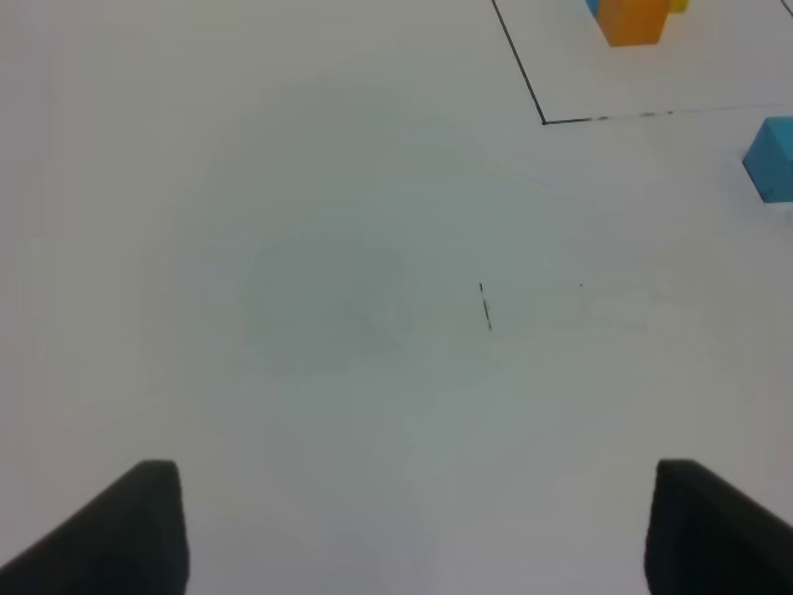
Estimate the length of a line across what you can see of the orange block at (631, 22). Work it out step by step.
Actual span ≈ 5.0 cm
Opposite edges: (599, 22), (664, 22)
Span in the image = 664 - 599 = 65 px
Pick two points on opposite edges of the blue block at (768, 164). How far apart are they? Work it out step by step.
Actual span ≈ 5.4 cm
Opposite edges: (768, 118), (768, 202)
Span in the image = 202 - 118 = 84 px
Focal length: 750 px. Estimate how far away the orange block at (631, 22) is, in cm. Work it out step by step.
Distance from the camera = focal length × actual span / span in the image = 750 × 5.0 / 65 = 57.7 cm
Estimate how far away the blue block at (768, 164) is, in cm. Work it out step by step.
Distance from the camera = focal length × actual span / span in the image = 750 × 5.4 / 84 = 48.2 cm
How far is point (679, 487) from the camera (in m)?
0.11
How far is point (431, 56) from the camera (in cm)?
57.5
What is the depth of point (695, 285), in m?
0.45
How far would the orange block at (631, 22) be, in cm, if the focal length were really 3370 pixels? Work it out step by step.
Distance from the camera = focal length × actual span / span in the image = 3370 × 5.0 / 65 = 259.2 cm
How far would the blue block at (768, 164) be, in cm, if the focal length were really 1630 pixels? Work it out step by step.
Distance from the camera = focal length × actual span / span in the image = 1630 × 5.4 / 84 = 104.8 cm
